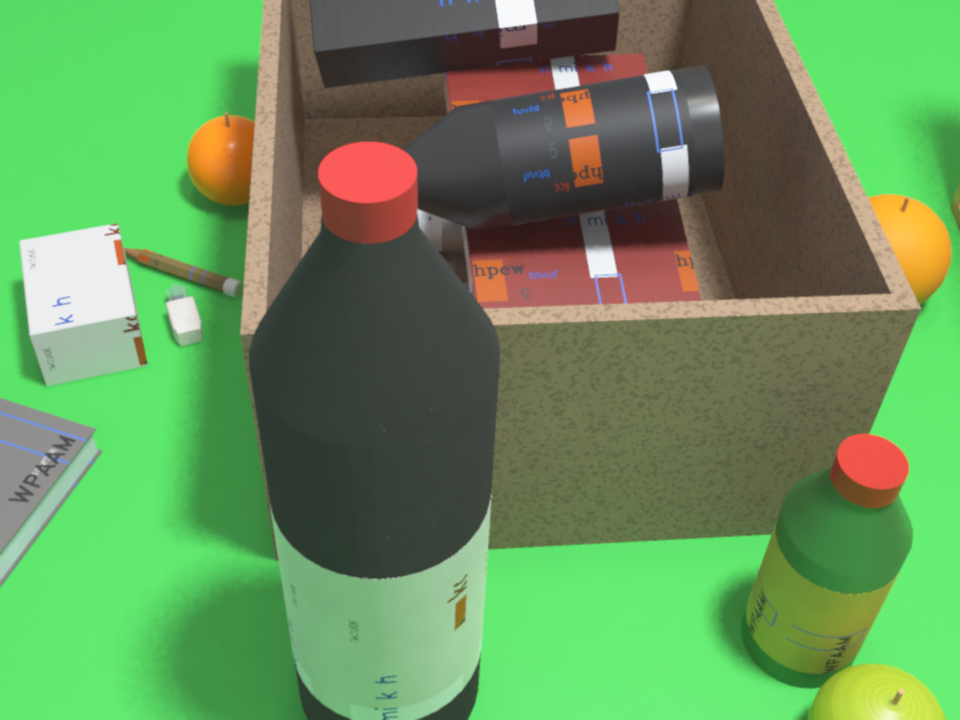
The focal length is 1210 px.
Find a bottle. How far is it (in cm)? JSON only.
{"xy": [572, 150], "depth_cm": 62.2}
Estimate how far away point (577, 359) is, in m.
0.546
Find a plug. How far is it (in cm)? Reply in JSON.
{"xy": [183, 316], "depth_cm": 74.3}
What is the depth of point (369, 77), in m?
0.732
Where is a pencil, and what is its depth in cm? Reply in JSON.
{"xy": [186, 271], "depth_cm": 77.8}
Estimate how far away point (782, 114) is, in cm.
68.3
